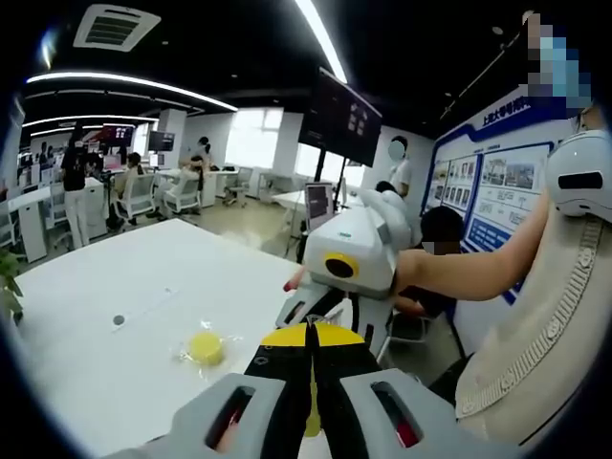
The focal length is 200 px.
**Question:** distance from camera to the white table near (143, 287), in cm?
**Answer:** 48.2

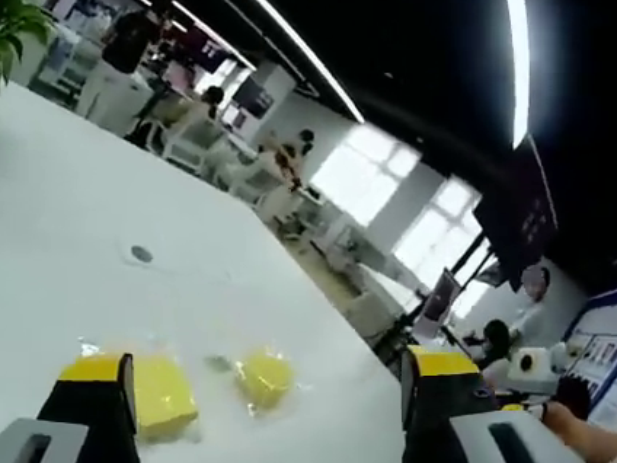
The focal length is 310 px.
**Question:** distance from camera to the small round port near (141, 255), in cm?
**Answer:** 46.9

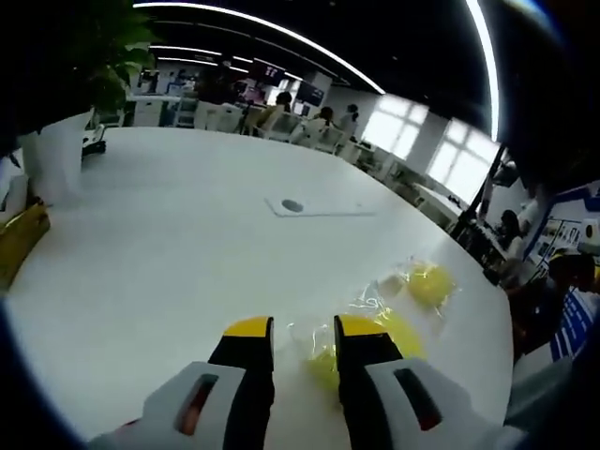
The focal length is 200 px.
**Question:** distance from camera to the spot at pixel (356, 138), in cm?
**Answer:** 553.9

